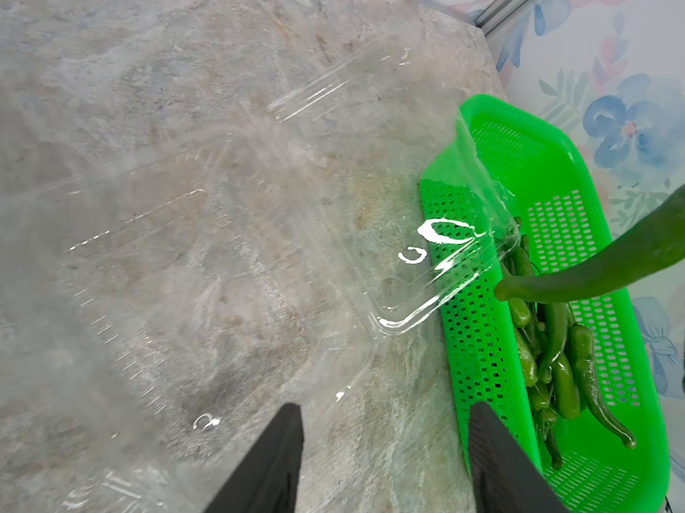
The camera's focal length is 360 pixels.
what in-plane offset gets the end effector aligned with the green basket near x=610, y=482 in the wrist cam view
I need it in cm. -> 22.2 centimetres right and 29.7 centimetres down
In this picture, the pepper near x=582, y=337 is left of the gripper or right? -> right
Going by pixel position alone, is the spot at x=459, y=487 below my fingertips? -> yes
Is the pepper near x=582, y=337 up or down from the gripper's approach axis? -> down
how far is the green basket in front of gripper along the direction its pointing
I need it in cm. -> approx. 14.1 centimetres
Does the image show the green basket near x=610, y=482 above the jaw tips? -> no
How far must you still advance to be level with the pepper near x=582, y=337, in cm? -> approx. 18.6 centimetres
